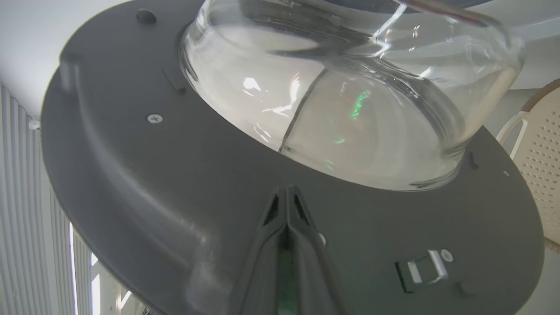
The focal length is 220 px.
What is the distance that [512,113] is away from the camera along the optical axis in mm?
470
